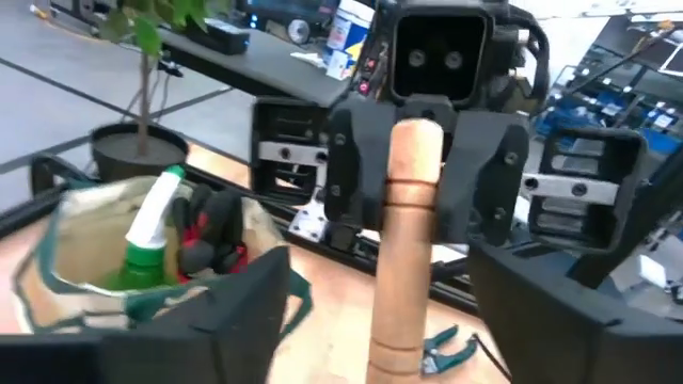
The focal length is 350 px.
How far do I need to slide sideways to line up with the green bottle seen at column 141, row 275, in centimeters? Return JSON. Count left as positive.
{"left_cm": 18.6}
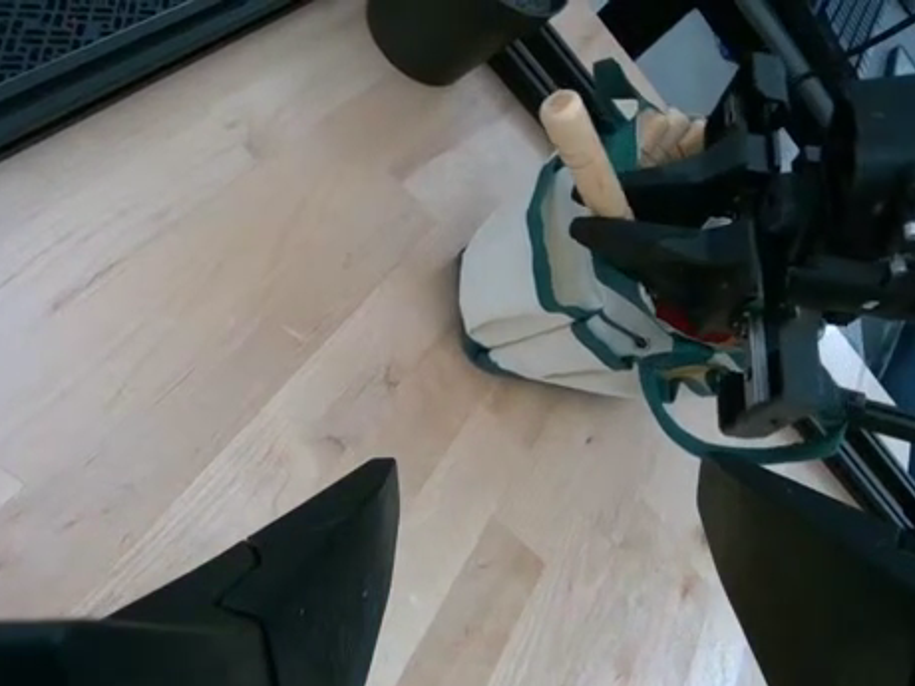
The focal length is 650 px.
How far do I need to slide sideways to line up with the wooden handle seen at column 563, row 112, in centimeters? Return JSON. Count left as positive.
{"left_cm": -1.7}
